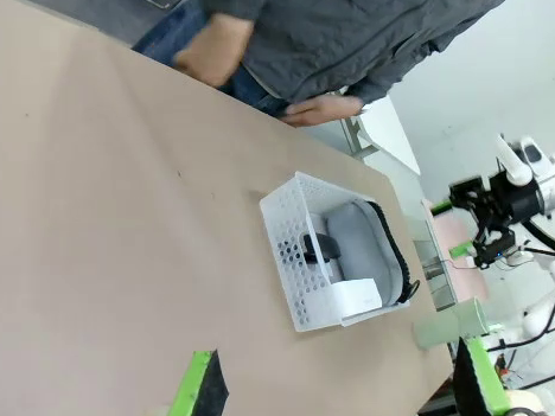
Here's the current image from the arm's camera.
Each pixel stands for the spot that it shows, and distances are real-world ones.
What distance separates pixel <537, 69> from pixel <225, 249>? 310.9cm.
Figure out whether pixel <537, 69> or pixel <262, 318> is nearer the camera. Pixel <262, 318>.
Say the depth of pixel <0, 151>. 31.1cm.
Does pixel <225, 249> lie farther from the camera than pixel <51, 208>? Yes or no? Yes.
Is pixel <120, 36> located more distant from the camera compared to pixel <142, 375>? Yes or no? Yes.
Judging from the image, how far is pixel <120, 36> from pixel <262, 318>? 185.2cm.
